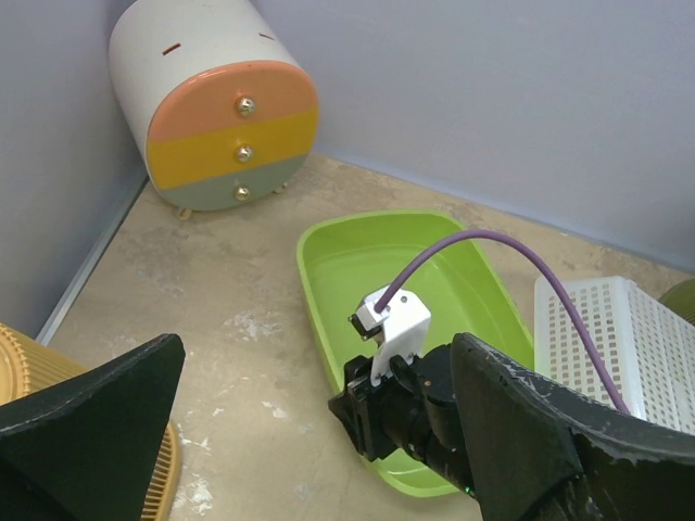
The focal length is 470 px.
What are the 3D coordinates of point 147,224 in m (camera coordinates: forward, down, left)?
(0.662, -0.052, 0.286)

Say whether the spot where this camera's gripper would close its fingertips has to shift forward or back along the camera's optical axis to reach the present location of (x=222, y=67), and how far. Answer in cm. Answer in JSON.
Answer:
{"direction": "forward", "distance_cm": 34.4}

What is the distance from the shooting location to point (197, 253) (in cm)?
65.7

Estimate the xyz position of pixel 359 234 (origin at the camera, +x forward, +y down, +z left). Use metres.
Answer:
(0.685, -0.037, -0.018)

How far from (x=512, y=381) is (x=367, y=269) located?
0.59m

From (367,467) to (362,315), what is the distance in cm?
27.0

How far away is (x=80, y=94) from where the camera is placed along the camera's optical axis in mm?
548

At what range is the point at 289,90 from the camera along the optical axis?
55.5 centimetres

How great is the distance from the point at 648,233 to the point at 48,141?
941mm

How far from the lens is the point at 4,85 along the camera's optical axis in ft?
1.42

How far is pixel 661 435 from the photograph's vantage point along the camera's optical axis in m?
0.07

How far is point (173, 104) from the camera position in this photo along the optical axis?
49.2cm

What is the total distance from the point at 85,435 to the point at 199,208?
59.8 cm

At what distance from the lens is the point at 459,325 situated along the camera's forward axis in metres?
0.69

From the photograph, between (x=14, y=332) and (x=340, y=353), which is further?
(x=340, y=353)

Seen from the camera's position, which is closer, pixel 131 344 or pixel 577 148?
pixel 131 344

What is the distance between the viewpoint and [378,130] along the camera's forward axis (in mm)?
775

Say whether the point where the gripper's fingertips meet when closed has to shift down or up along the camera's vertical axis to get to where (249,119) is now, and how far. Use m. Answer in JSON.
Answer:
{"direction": "up", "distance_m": 0.194}

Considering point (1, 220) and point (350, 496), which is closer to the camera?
point (1, 220)

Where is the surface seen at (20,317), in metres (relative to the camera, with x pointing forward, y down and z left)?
(0.540, 0.067, 0.386)

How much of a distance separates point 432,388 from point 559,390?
0.23 meters

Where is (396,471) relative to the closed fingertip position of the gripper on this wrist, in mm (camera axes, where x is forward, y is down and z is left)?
(377, 213, -65)

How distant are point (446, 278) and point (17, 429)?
68.1 cm

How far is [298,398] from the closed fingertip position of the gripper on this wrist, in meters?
0.46

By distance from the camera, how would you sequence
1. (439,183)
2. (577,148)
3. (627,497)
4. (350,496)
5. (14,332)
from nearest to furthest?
(627,497)
(14,332)
(350,496)
(577,148)
(439,183)

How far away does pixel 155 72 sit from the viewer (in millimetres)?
508

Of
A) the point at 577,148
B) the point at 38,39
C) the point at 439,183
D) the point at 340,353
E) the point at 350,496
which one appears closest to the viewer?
the point at 38,39
